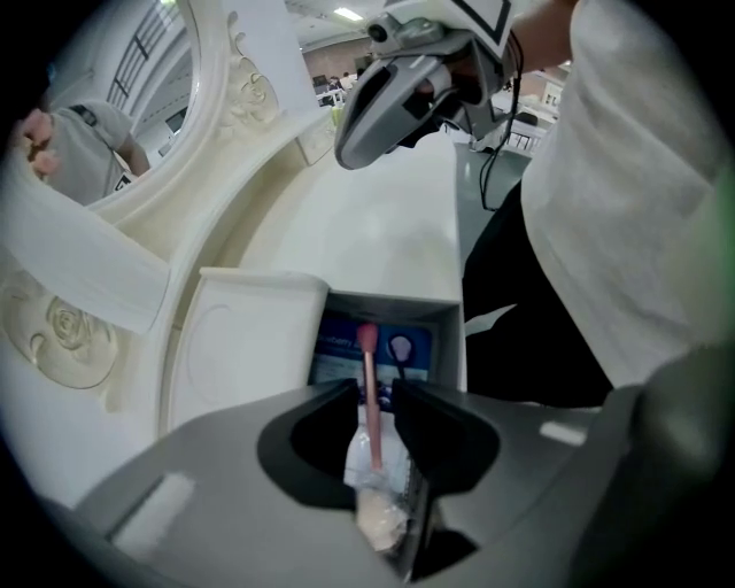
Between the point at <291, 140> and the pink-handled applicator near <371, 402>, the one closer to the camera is the pink-handled applicator near <371, 402>.
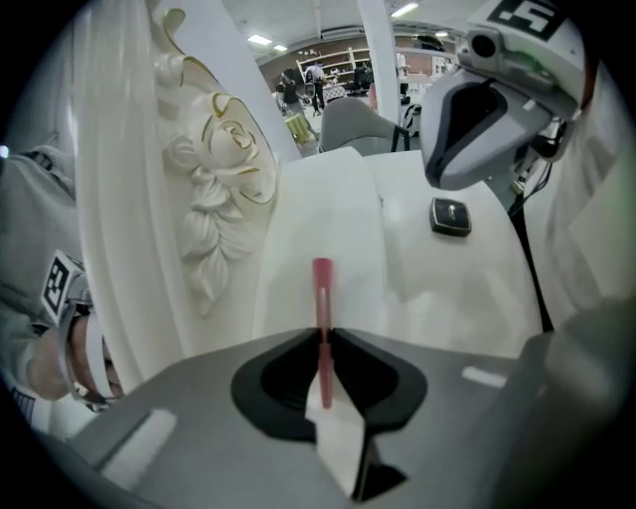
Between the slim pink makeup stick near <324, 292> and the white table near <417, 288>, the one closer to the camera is the slim pink makeup stick.
